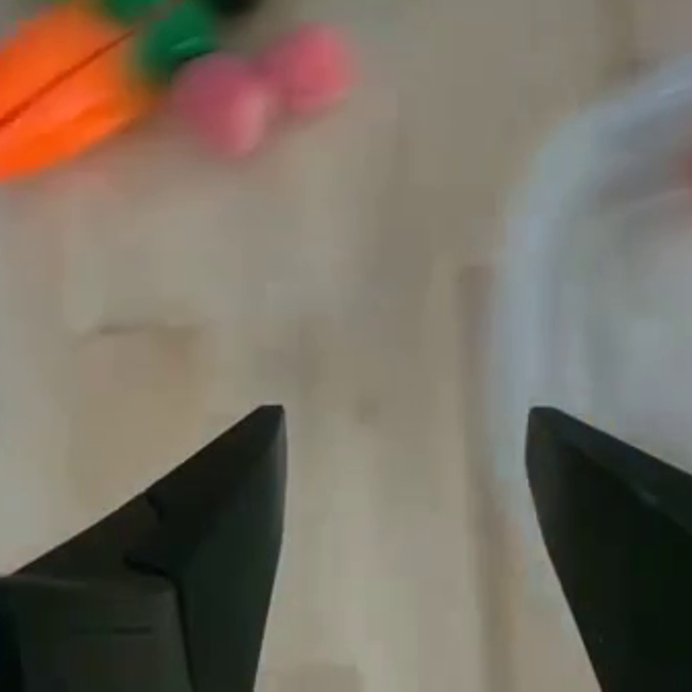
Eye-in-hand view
The orange carrot at (37, 97) lies roughly 15 centimeters from the fingertips.
